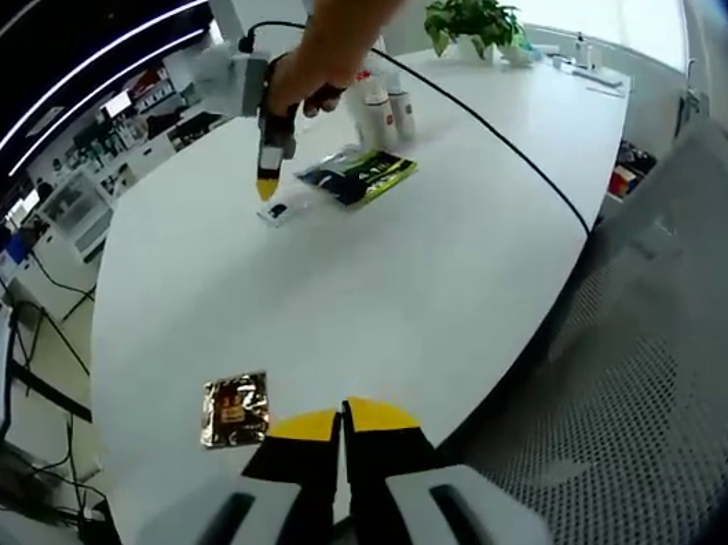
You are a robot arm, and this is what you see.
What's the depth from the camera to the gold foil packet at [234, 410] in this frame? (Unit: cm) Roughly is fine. Maybe 20 centimeters.
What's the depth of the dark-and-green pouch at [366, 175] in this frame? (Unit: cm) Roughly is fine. Maybe 37 centimeters.
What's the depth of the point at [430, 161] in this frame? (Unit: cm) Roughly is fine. Maybe 38 centimeters.
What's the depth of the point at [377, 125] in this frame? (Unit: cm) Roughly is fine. Maybe 39 centimeters.
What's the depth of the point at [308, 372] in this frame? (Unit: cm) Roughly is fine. Maybe 21 centimeters.
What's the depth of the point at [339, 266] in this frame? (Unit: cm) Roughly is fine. Maybe 28 centimeters.
